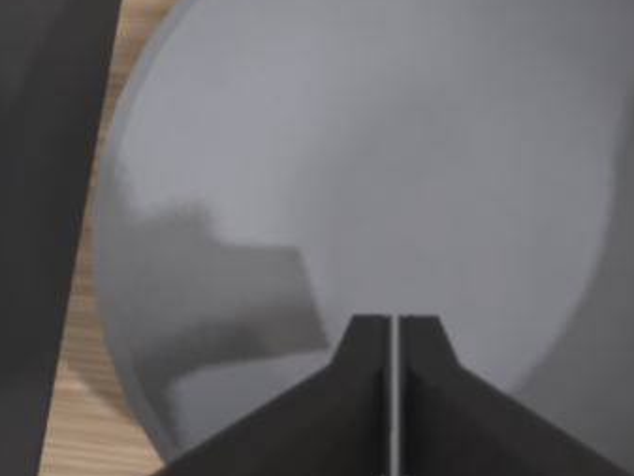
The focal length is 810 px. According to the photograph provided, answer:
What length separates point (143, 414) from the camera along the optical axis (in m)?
0.135

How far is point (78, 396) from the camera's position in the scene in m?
0.169

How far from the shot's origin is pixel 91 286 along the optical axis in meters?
0.172

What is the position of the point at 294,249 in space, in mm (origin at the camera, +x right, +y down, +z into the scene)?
(-4, 2, 159)

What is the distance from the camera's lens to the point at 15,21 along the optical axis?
0.187m

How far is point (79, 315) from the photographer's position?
172 millimetres

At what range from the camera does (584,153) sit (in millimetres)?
149

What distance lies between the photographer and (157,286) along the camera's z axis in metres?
0.146

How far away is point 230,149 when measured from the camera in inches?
6.16
